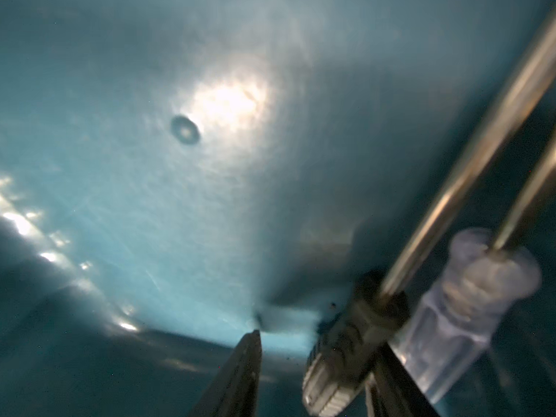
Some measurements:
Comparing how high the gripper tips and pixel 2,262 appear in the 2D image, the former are lower.
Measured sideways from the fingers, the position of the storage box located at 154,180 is 4.4 cm to the left.
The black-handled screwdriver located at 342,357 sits 1.9 cm from the gripper's fingertips.
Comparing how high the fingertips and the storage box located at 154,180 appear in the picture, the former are lower.
